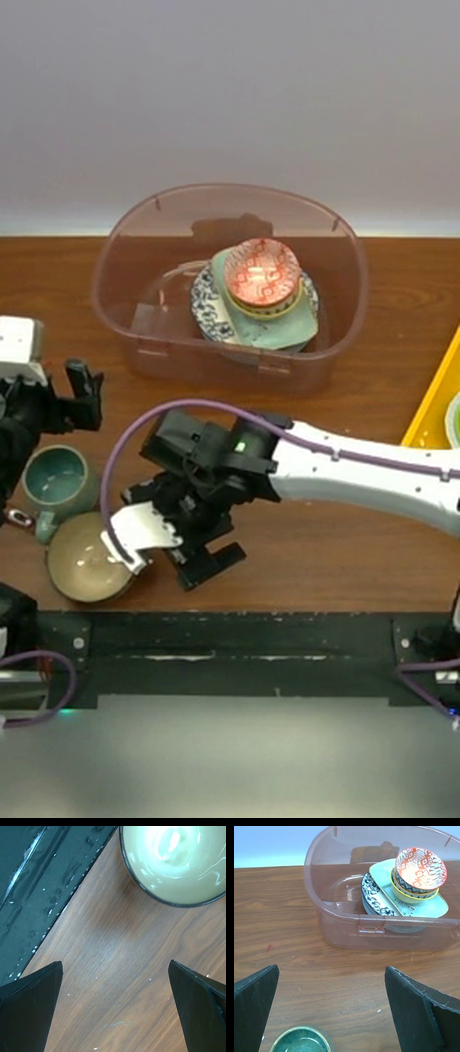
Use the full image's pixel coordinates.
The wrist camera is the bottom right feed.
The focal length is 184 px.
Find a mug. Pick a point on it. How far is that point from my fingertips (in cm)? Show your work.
Where the fingertips would meet: pixel (330, 971), depth ≈ 14.8 cm
Mug: pixel (300, 1043), depth ≈ 32.7 cm
Ahead = object depth - fingertip depth = 32.7 - 14.8 = 17.9 cm
Right of the fingertips ≈ -6.5 cm
Down from the fingertips ≈ 16.1 cm
Distance = √(ahead² + right² + down²) = √(17.9² + (-6.5)² + 16.1²) = 24.9 cm
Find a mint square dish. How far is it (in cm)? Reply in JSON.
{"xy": [432, 905], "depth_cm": 46.4}
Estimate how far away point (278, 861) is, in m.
0.59
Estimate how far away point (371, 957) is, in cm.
44.4
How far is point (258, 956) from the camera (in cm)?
41.9
